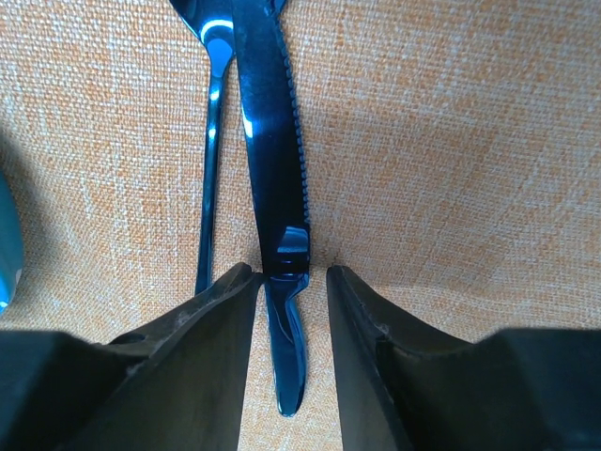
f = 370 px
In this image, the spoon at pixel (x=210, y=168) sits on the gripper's left.
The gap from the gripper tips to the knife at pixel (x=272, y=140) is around 5 cm.
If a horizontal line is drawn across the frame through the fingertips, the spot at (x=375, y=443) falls below it.
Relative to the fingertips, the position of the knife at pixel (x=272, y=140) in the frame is higher.
